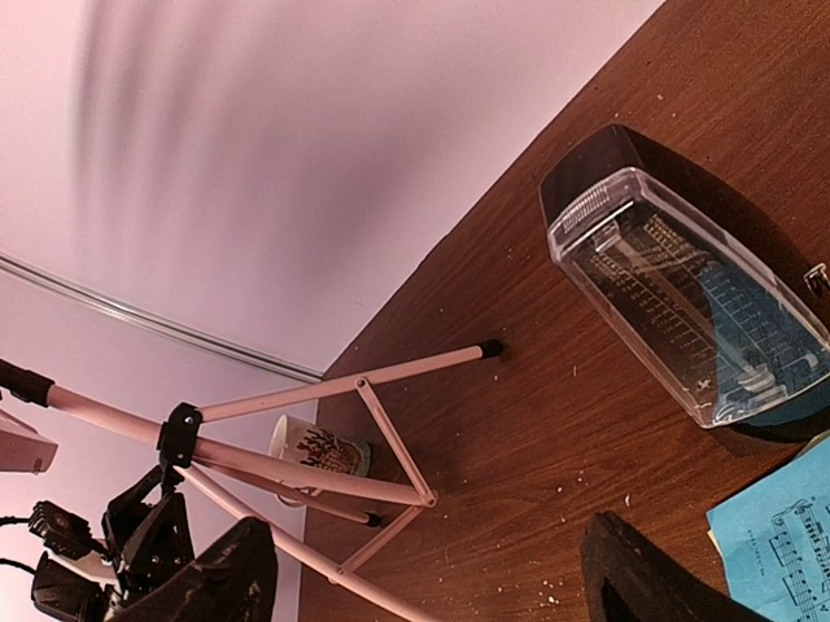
Suppose the camera faces due south. Is the black clamp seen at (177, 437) on the west or east side of the blue page?
A: east
B: west
A
Horizontally speaking, is the black clamp between the blue page and the right edge of the image?
A: no
B: yes
A
Would the black clamp take up more of the picture if it were relocated to the blue page's position?
A: yes
B: no
A
Leaving out the nearer of the blue page and the black clamp to the camera, is the blue page the one left?
A: no
B: yes
A
